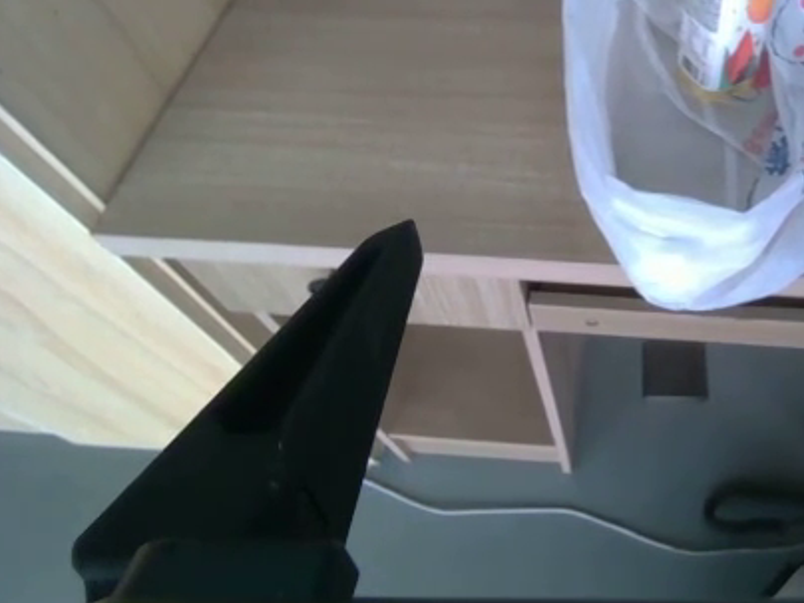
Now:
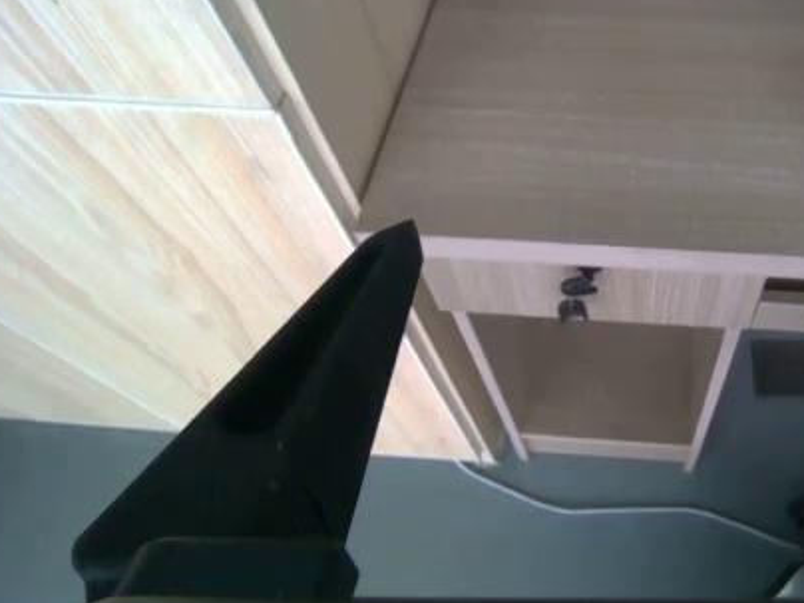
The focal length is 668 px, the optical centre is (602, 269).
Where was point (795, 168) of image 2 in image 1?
[544, 169]
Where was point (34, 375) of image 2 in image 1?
out of view
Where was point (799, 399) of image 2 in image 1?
[683, 400]
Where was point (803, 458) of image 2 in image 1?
[683, 460]
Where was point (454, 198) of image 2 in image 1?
[197, 199]
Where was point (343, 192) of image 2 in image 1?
[83, 194]
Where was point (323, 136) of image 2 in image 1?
[34, 138]
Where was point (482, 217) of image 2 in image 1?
[218, 219]
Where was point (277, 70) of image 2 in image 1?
out of view
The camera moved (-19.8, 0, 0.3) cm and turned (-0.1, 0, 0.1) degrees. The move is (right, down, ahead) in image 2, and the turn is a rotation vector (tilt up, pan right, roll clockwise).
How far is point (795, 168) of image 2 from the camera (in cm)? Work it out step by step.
Same point in image 1: (544, 169)
Lens distortion: small
Corrected for the turn = (544, 169) rotated by (0.1, 0, -0.1) degrees = (544, 168)
Shift in x = 544 - 795 = -251 px
Pixels from centre = 544 - 602 = -58 px
Depth = (focal length · move right - pixels from centre · move ahead) / shift = (668 · (-19.8) - (-58) · 0.3) / (-251) = (-13226.4 - (-17.4)) / (-251) = -13209 / (-251) = 52.6 cm
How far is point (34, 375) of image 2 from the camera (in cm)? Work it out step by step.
Same point in image 1: out of view, so can't triangulate
Depth ≈ 88.3 cm
